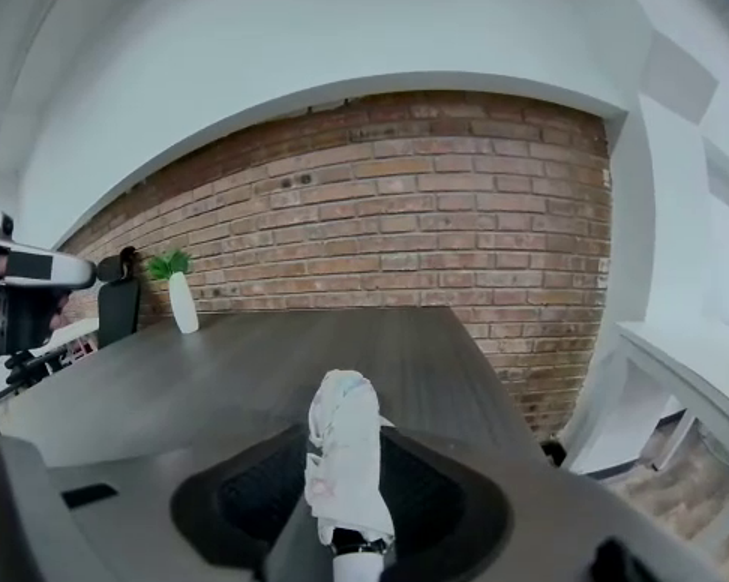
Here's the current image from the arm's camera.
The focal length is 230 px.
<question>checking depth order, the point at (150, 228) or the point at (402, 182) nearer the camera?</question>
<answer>the point at (402, 182)</answer>
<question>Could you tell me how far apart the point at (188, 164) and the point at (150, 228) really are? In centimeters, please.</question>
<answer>about 40.1 centimetres</answer>
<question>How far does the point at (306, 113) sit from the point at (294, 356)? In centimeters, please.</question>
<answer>about 78.3 centimetres</answer>
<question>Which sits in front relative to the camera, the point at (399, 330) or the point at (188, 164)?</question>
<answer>the point at (399, 330)</answer>
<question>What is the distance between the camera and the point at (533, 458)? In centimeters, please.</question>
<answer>about 18.6 centimetres</answer>
